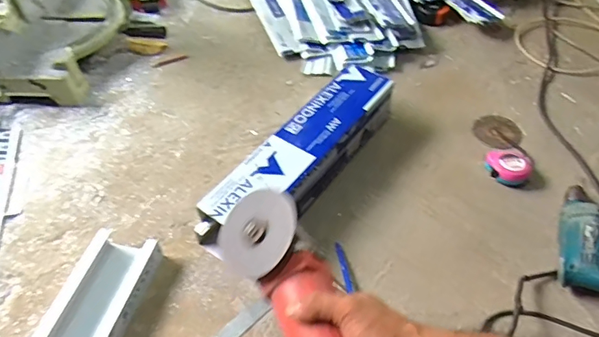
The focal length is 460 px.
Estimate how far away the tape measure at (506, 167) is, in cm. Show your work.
Endpoints: (485, 167), (533, 167)
Physical span ≈ 8.9 cm
Span in the image = 533 − 485 = 48 px
Distance = focal length × physical span / span in the image = 460 × 8.9 / 48 = 85.3 cm
